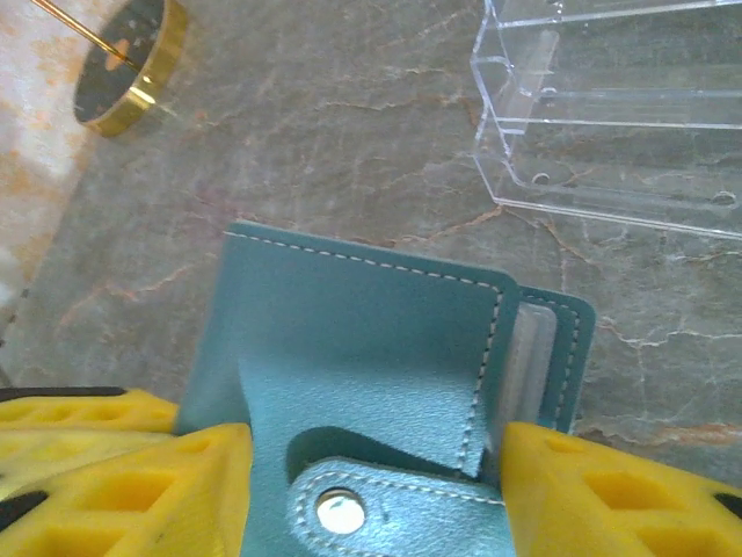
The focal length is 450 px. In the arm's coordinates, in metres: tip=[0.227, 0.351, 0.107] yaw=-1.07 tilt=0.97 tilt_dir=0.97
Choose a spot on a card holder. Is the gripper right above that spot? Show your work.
Card holder: pixel (371, 337)
Spot straight below the gripper: (377, 445)
Offset right in the picture ≈ 0.007 m
Offset up in the picture ≈ 0.020 m
Picture right, in the arm's axes = (cos(yaw), sin(yaw)) = (cos(-1.07), sin(-1.07)) = (0.480, -0.877)
Picture up, in the arm's axes = (-sin(yaw), cos(yaw)) = (0.877, 0.480)
Move = offset right × picture right + offset up × picture up = 0.007 × (0.480, -0.877) + 0.020 × (0.877, 0.480) = (0.021, 0.003) m
Goal = tip + move = (0.227, 0.351) + (0.021, 0.003) = (0.248, 0.354) m
Length of the move = √(0.021² + 0.003²) = 0.021 m
Lined up (within 0.02 m)? 0.021 ≥ 0.02, so no
